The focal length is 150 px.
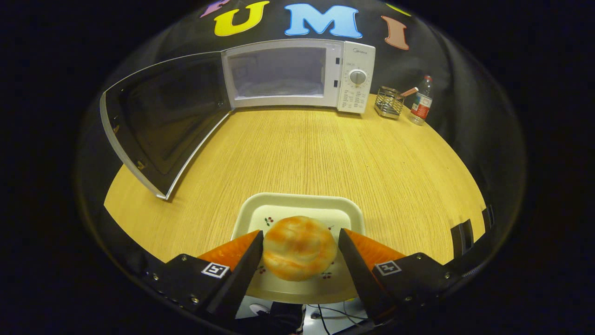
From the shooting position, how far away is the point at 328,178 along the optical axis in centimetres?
22.7

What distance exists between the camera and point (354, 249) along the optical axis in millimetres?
105

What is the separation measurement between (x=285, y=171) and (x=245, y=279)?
0.183 m

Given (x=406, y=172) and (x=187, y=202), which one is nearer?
(x=187, y=202)

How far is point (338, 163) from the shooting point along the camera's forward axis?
0.817 feet

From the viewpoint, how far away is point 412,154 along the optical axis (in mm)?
272

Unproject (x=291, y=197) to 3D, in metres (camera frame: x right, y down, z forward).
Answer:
(-0.013, 0.035, 0.187)

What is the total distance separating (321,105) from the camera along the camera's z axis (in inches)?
14.98

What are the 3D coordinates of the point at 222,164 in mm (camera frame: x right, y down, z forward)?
(-142, -19, 248)

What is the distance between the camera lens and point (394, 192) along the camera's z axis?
20.6 cm

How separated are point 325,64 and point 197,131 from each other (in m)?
0.350

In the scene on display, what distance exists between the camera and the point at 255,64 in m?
0.297

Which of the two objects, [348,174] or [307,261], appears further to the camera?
[348,174]

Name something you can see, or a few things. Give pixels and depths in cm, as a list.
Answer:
- microwave [298,74]: 33.3 cm
- plate [298,201]: 18.9 cm
- square black-and-white coded marker [214,270]: 6.1 cm
- worktop [325,153]: 26.6 cm
- bun [300,249]: 11.1 cm
- dial [357,77]: 26.6 cm

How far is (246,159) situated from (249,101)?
24.1 centimetres

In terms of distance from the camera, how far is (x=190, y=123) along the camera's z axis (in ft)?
0.761

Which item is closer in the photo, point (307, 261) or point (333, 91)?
point (307, 261)

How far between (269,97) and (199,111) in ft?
0.633
